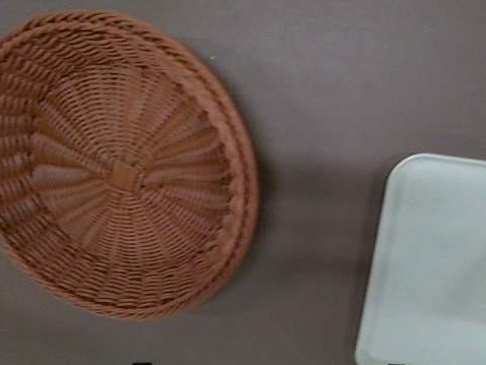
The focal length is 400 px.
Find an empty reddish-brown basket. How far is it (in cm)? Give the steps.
Position in the image: (107, 165)
Edges: (116, 14), (116, 316)
Size in the image = 316 - 14 = 302 px
Physical size: about 28.8 cm
Depth = focal length * physical size / size in the image = 400 * 28.8 / 302 = 38.1 cm
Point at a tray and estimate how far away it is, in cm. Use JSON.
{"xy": [442, 257], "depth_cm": 42.3}
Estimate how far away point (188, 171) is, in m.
0.404
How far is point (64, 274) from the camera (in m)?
0.428
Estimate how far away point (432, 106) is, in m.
0.376
